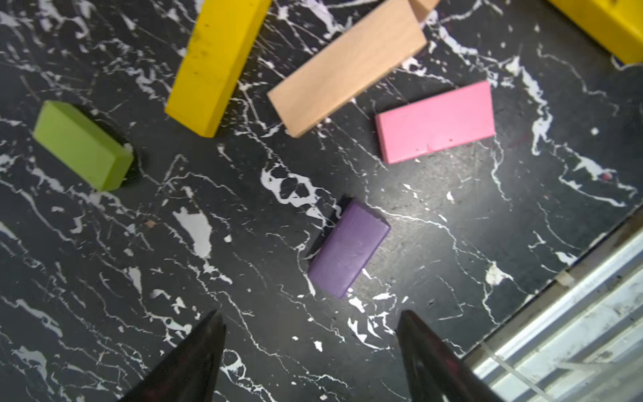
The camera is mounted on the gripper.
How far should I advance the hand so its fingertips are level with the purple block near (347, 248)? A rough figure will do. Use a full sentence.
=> Measured along the approach axis, the fingertips are short of the purple block near (347, 248) by 6 centimeters.
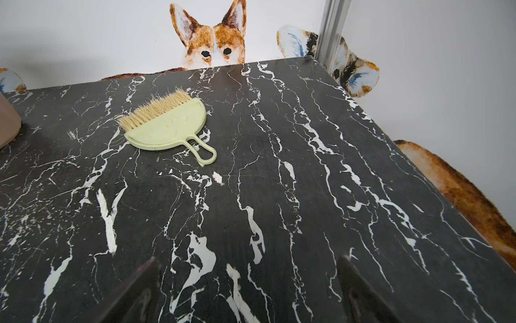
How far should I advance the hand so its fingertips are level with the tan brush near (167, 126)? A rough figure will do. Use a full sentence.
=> Measured along the approach axis, the fingertips are short of the tan brush near (167, 126) by 19 centimeters.
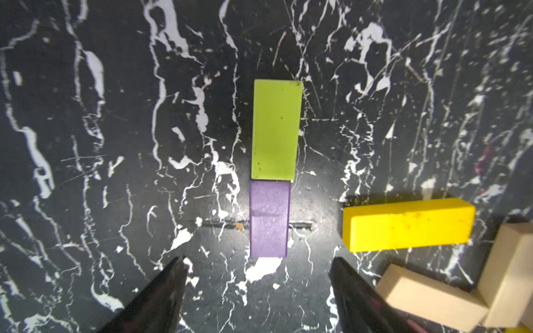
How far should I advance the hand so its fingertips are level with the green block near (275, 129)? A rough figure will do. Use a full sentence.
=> Measured along the approach axis, the fingertips are short of the green block near (275, 129) by 5 centimeters.
